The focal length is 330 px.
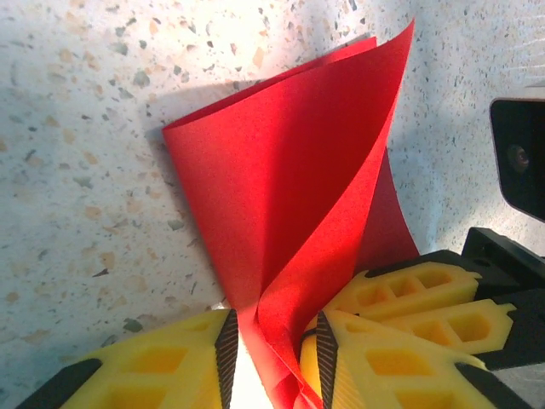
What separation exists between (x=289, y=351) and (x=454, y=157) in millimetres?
154

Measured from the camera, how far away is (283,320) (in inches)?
4.32

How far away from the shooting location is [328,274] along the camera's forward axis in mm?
117

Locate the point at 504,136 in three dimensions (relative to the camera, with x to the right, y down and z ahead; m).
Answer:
(0.080, -0.023, 0.113)

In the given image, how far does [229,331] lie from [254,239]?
0.087ft

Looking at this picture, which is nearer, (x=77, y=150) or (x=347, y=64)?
(x=77, y=150)

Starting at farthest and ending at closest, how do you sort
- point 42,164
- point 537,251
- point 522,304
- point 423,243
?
1. point 537,251
2. point 423,243
3. point 522,304
4. point 42,164

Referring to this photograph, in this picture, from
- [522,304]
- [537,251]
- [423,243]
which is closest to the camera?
[522,304]

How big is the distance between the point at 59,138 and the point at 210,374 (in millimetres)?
55

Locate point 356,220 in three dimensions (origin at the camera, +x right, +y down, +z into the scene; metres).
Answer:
(0.029, 0.006, 0.115)

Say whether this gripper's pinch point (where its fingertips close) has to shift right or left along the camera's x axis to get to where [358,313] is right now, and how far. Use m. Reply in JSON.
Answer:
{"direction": "right", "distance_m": 0.028}

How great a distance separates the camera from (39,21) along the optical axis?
61 mm

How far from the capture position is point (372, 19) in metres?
0.125

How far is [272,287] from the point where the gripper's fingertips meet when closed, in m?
0.014

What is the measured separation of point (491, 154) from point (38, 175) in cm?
27.4

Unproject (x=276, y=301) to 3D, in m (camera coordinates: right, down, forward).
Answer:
(0.001, 0.031, 0.107)

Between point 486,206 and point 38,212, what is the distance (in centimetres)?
27.9

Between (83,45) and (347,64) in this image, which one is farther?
(347,64)

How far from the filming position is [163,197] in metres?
0.081

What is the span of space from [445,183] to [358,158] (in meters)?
0.113

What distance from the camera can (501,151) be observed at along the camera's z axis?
0.382 feet

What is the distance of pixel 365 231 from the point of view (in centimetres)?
13.9

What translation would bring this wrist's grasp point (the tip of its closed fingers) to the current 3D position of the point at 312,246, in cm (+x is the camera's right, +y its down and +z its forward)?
(1.2, -2.0, 1.6)

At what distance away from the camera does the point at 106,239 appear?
74mm

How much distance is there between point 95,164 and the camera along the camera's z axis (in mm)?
70

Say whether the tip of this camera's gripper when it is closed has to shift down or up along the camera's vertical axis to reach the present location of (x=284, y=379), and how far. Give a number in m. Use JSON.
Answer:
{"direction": "down", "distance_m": 0.028}

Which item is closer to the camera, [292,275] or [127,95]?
[127,95]
